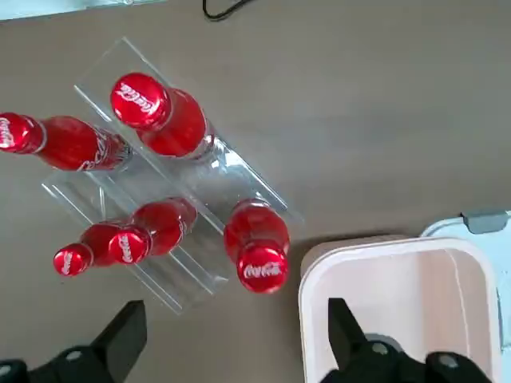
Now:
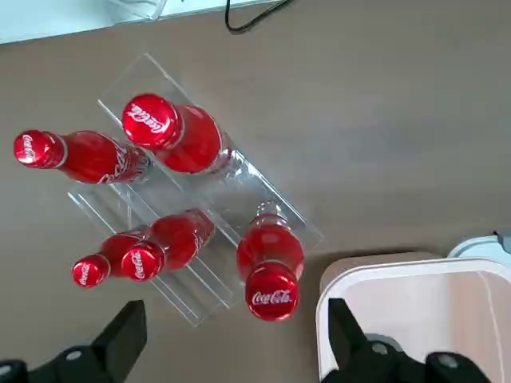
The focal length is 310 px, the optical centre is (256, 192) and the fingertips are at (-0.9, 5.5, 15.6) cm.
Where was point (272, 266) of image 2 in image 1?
[260, 242]
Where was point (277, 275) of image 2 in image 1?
[266, 250]
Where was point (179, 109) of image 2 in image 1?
[167, 90]
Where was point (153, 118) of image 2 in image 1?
[143, 97]
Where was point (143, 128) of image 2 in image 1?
[132, 107]
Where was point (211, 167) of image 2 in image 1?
[195, 152]
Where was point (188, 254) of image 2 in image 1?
[173, 240]
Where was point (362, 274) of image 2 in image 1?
[342, 255]
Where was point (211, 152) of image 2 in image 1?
[196, 136]
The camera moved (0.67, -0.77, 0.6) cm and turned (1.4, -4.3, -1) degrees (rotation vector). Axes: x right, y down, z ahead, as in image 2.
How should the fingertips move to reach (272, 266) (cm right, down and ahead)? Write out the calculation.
Match in image 1: (260, 242)
Lens distortion: small
With the camera's turn undone = (260, 242) rotated by (-1.4, 4.3, 1) degrees = (282, 250)
Disparity in y = 250 - 266 = -16 px
Pixels from centre = 250 - 192 = 58 px
Depth = (focal length * move down - pixels from centre * move ahead) / disparity = (310 * (-0.77) - 58 * 0.6) / (-16) = (-238.7 - 34.8) / (-16) = -273.5 / (-16) = 17.1 cm
Right of the camera = (x - centre x) * depth / focal length = (272 - 256) * 17.1 / 310 = 0.9 cm
Down from the camera = (y - centre y) * depth / focal length = (266 - 192) * 17.1 / 310 = 4.1 cm
From the fingertips = (right, down, depth) - fingertips = (0.9, 4.1, 17.1) - (-0.9, 5.5, 15.6) = (1.8, -1.4, 1.5) cm
Would closing now pinch that exact spot? no
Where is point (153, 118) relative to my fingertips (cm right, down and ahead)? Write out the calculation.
Match in image 1: (143, 97)
Lens distortion: small
With the camera's turn undone = (143, 97) rotated by (-1.4, 4.3, 1) degrees = (171, 106)
Disparity in x = 171 - 153 = 18 px
Pixels from centre = 171 - 256 = -85 px
Depth = (focal length * move right - pixels from centre * move ahead) / disparity = (310 * 0.67 - (-85) * 0.6) / 18 = (207.7 - (-51)) / 18 = 258.7 / 18 = 14.4 cm
Right of the camera = (x - centre x) * depth / focal length = (153 - 256) * 14.4 / 310 = -4.8 cm
Down from the camera = (y - centre y) * depth / focal length = (118 - 192) * 14.4 / 310 = -3.4 cm
From the fingertips = (right, down, depth) - fingertips = (-4.8, -3.4, 14.4) - (-0.9, 5.5, 15.6) = (-3.9, -8.9, -1.2) cm
Would closing now pinch that exact spot? no
